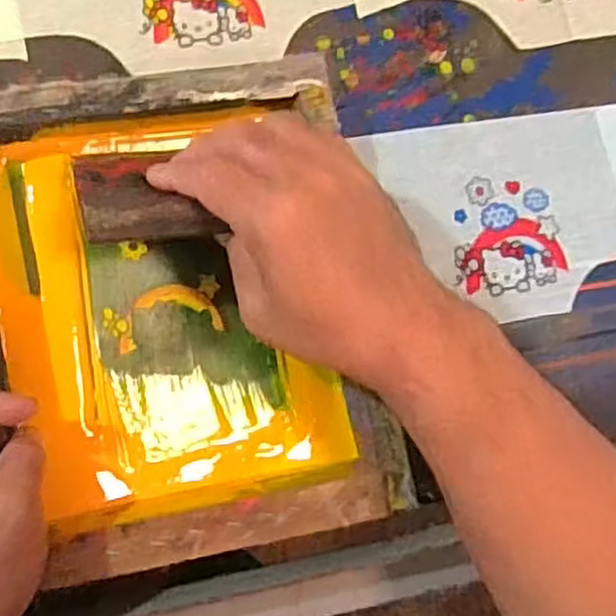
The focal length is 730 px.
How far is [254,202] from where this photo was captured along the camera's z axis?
336 millimetres

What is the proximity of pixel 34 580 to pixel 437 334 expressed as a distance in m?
0.228

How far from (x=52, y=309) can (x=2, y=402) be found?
8.5cm

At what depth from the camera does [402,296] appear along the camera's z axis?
35.3 cm

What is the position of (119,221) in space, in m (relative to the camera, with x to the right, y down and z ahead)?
(-0.096, -0.044, 0.353)

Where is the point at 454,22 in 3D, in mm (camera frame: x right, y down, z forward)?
(93, -196, 530)

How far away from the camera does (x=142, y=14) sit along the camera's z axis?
457 millimetres

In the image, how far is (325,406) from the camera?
471 mm

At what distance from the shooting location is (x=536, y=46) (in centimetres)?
54.7

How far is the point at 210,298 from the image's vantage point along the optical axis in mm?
457

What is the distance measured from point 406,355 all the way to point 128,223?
147mm

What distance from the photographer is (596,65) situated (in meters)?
0.566

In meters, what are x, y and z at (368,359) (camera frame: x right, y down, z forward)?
(0.024, 0.023, 0.351)

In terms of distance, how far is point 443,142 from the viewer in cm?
51.5

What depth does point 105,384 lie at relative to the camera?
43.1 cm
